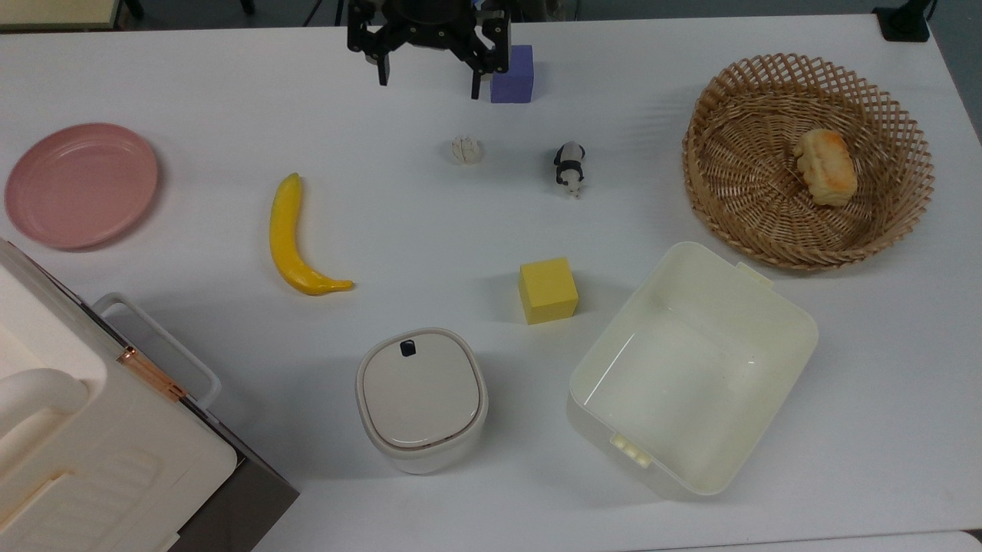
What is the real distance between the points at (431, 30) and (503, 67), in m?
0.07
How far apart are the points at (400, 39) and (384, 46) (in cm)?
1.9
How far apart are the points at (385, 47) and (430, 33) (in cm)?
4.7
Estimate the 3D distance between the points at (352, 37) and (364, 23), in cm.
2.1
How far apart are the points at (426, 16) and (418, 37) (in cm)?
6.0
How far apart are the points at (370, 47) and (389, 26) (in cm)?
2.8
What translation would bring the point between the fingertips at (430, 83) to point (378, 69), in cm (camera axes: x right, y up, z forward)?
-4.8, 0.7, -2.6
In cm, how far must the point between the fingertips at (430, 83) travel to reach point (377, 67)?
5.5
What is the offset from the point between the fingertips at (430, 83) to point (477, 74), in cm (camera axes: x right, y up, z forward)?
4.9, -0.1, -3.6
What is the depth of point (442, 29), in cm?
60.0
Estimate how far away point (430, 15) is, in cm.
56.2
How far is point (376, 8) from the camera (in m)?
0.60
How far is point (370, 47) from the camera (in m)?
0.64
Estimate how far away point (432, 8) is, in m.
0.56
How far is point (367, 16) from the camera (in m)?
0.61
